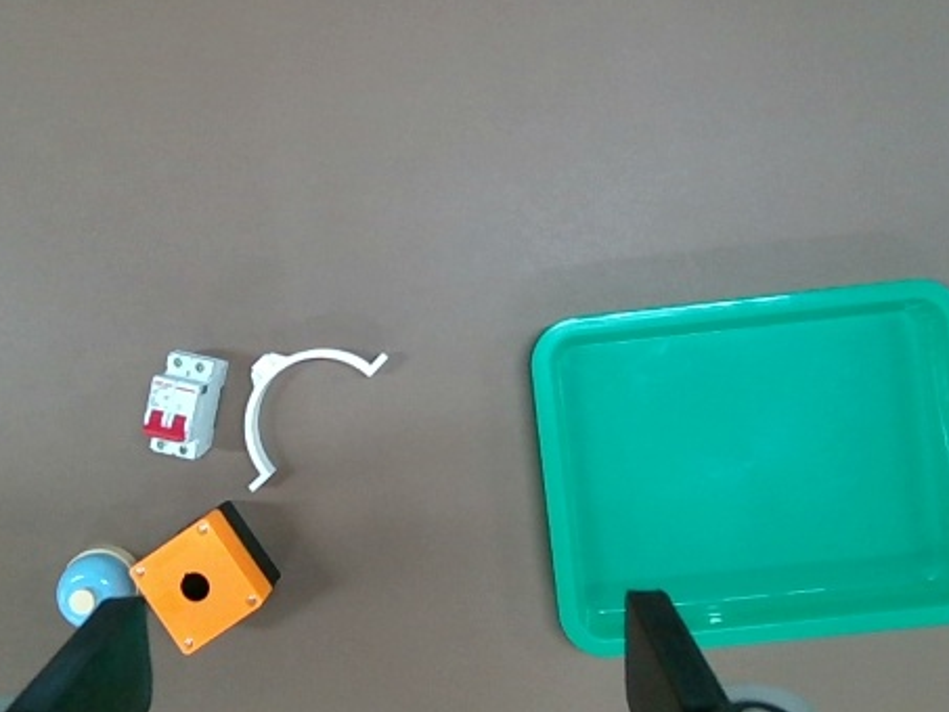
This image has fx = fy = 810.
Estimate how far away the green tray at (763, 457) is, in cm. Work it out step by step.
Real size ≈ 26.5 cm
Opposite edges: (744, 300), (782, 640)
Size in the image = √((782 − 744)² + (640 − 300)²) = 342 px
Distance = focal length × real size / size in the image = 810 × 26.5 / 342 = 62.8 cm
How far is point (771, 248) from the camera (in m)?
0.643
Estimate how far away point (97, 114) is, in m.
0.664
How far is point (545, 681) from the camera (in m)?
0.653
